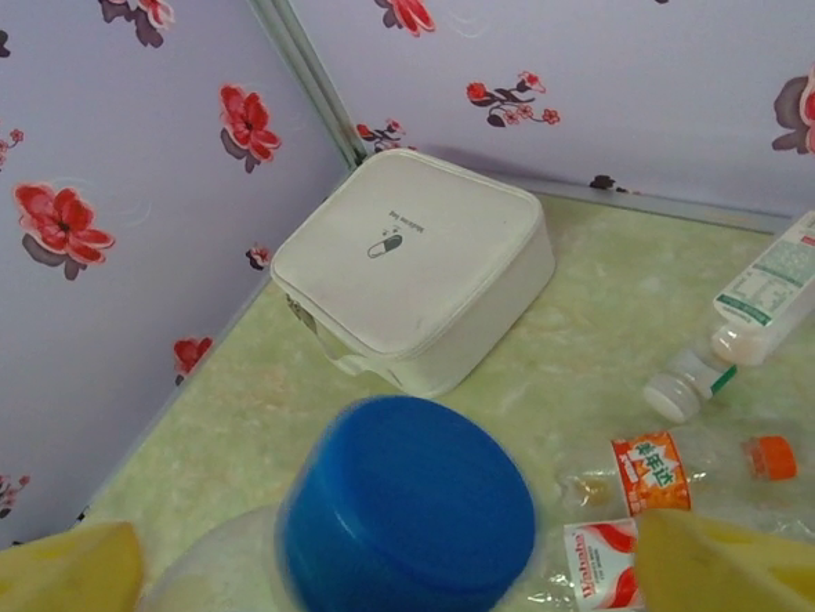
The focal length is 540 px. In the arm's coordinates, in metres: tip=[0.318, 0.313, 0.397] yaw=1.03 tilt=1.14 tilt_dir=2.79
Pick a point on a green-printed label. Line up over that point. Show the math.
Green-printed label: pixel (746, 310)
Spot straight below the gripper: below the picture
Offset right in the picture ~ 0.171 m
Offset up in the picture ~ 0.234 m
Picture right, in the arm's axes = (cos(yaw), sin(yaw)) = (cos(1.03), sin(1.03)) = (0.515, 0.857)
Picture up, in the arm's axes = (-sin(yaw), cos(yaw)) = (-0.857, 0.515)
Move = offset right * picture right + offset up * picture up = 0.171 * (0.515, 0.857) + 0.234 * (-0.857, 0.515) = (-0.112, 0.267) m
Goal = tip + move = (0.318, 0.313) + (-0.112, 0.267) = (0.206, 0.580) m
Distance to move = sqrt((-0.112)**2 + 0.267**2) = 0.290 m
Already lined up (within 0.02 m)? 0.290 >= 0.02, so no
